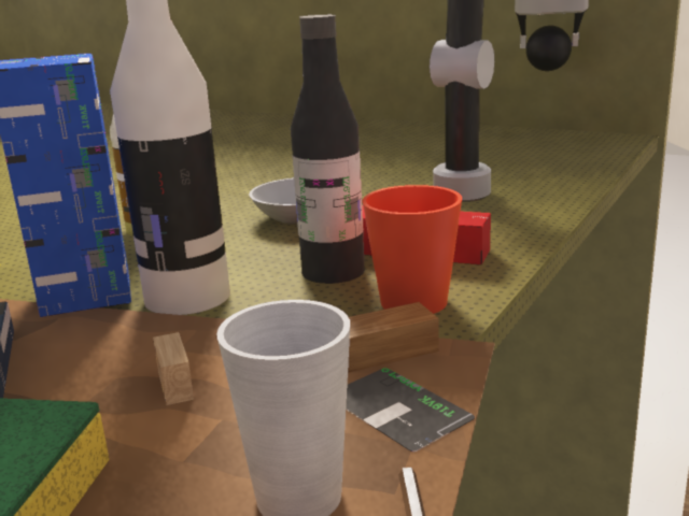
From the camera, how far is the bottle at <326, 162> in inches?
25.5 inches.

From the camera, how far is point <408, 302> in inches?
24.0 inches.

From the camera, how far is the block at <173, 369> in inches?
19.5 inches.

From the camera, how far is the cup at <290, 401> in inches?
13.9 inches.

